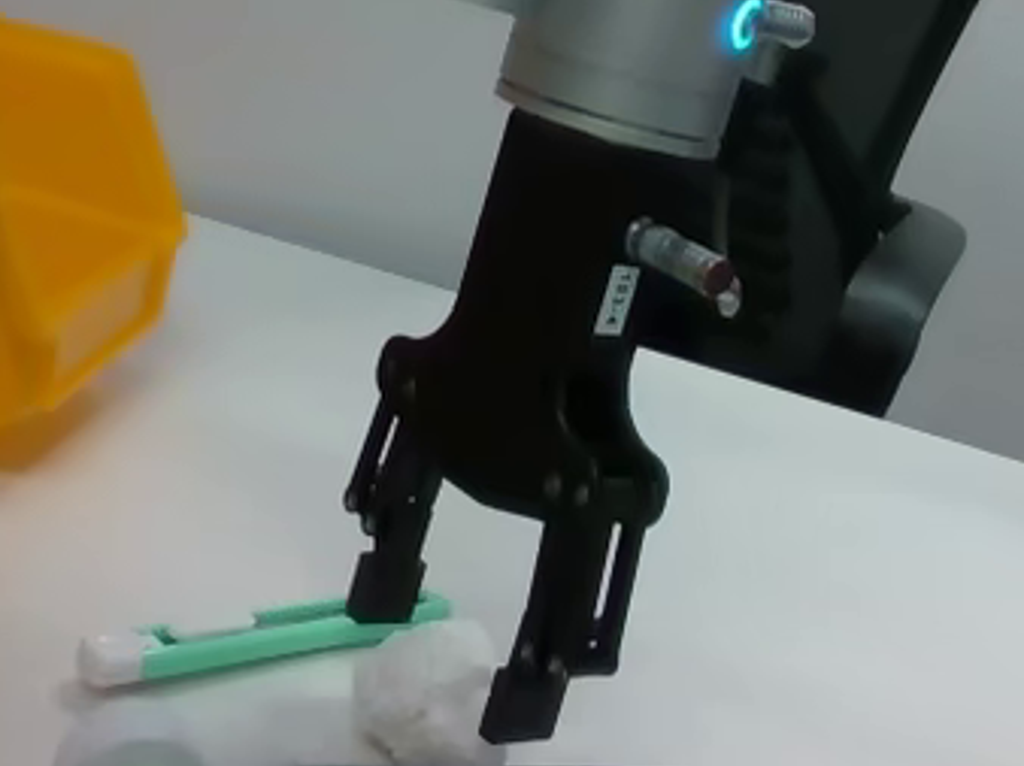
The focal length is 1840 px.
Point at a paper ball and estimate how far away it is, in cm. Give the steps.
Position in the image: (425, 685)
Edge pixels: (424, 625), (424, 764)
Size in pixels = 764 - 625 = 139 px
Actual size ≈ 3.6 cm
Distance = focal length * actual size / size in pixels = 1840 * 3.6 / 139 = 47.7 cm
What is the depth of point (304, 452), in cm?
64.9
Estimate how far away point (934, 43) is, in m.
1.64
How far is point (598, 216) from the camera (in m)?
0.40
